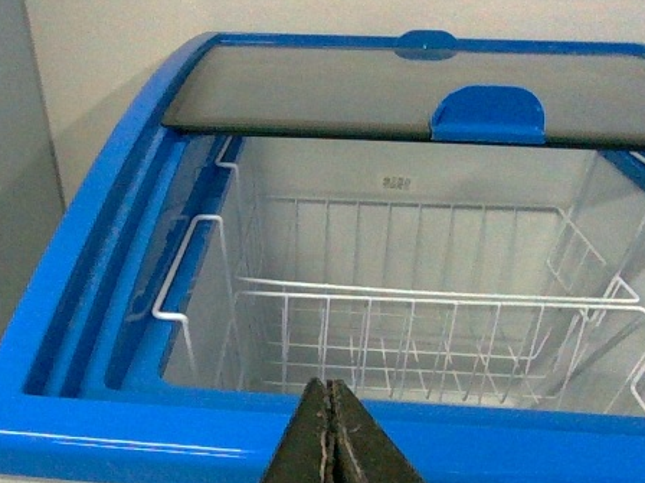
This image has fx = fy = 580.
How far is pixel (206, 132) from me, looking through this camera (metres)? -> Maybe 0.432 m.
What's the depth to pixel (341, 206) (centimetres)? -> About 74.9 cm.
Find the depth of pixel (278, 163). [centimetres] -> It's roughly 71.8 cm from the lens.
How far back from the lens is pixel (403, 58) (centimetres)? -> Approximately 64.5 cm.
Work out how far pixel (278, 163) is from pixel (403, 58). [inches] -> Approximately 7.5 in.
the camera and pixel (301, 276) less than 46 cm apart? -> no
